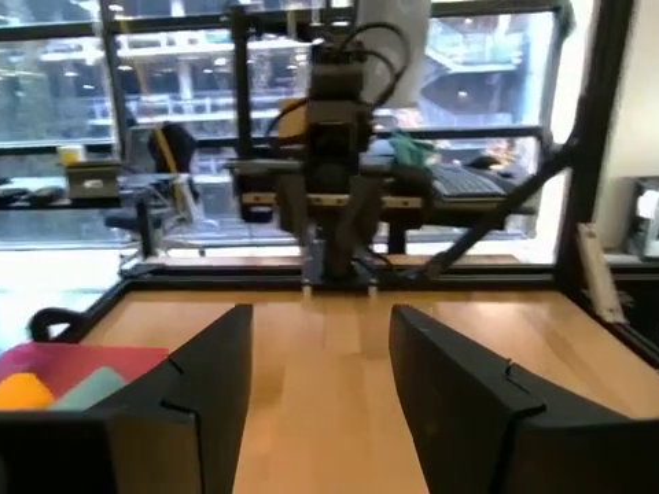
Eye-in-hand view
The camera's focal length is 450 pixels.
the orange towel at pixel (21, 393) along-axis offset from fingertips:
0.249 metres
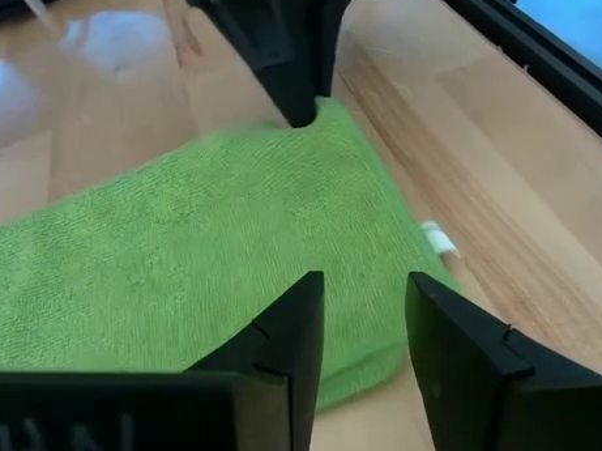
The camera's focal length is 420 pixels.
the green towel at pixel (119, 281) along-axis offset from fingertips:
0.090 metres
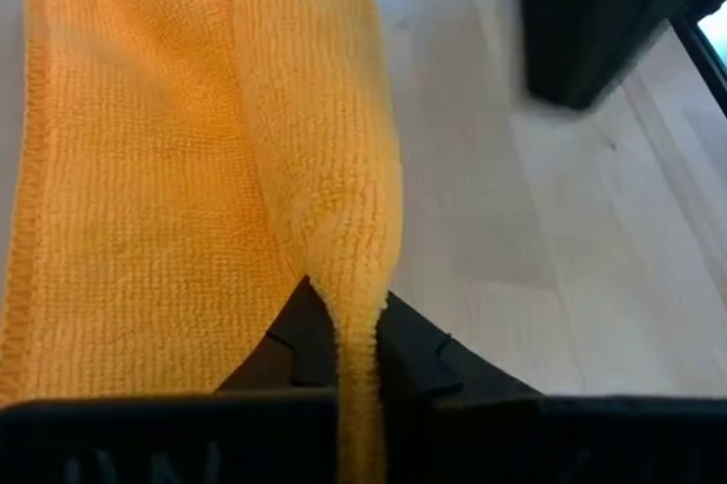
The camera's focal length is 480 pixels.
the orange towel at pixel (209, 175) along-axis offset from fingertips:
0.035 metres
